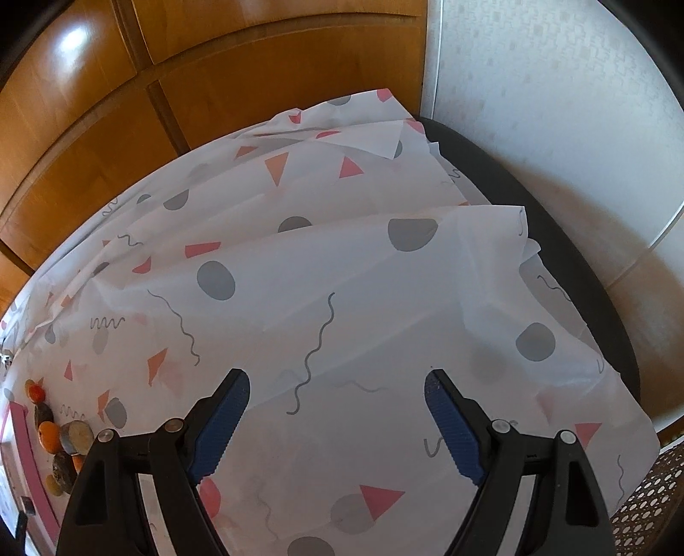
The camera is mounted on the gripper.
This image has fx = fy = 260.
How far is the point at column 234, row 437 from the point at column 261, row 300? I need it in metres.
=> Approx. 0.097 m.
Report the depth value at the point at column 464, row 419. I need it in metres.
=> Approx. 0.073 m.
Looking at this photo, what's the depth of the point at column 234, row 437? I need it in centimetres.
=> Approx. 14.9 cm.
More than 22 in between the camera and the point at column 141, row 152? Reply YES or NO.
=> NO.
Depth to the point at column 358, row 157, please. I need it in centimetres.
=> Approx. 23.3 cm.
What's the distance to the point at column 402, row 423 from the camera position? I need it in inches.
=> Approx. 5.8 in.
